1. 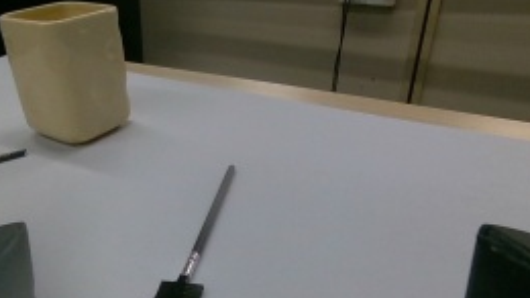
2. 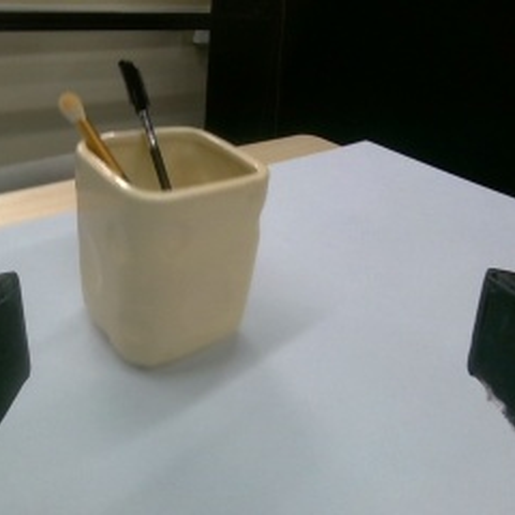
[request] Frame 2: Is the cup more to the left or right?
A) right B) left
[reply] B
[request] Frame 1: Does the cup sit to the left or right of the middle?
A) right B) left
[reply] B
